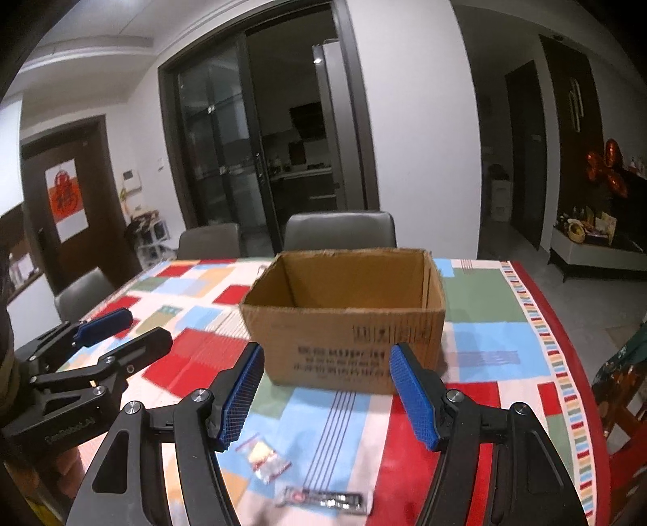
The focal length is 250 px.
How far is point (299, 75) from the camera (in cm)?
263.3
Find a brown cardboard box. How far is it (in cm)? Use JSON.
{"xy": [326, 314], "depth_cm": 25.2}
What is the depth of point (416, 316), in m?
0.23
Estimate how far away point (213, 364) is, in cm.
40.3
